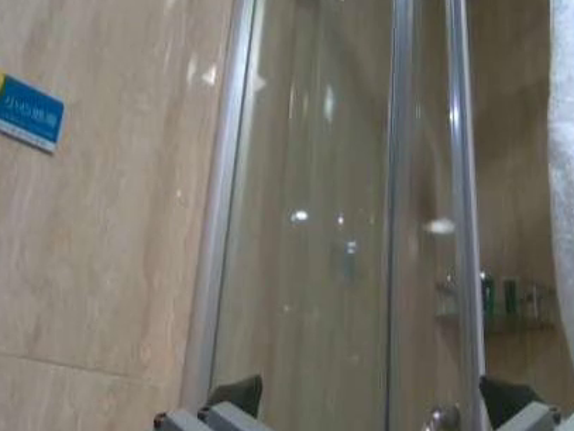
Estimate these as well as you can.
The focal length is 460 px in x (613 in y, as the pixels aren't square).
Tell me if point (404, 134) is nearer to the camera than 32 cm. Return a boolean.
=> False
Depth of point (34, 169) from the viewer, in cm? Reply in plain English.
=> The distance between the lens and point (34, 169) is 66.3 cm.
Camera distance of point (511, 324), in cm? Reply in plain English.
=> Point (511, 324) appears at a camera distance of 108.9 cm.
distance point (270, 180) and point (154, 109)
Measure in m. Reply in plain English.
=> Between point (270, 180) and point (154, 109), the distance is 0.201 m.
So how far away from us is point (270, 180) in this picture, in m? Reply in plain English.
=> The camera sees point (270, 180) at a depth of 0.782 m.
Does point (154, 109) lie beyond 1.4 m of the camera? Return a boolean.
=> False
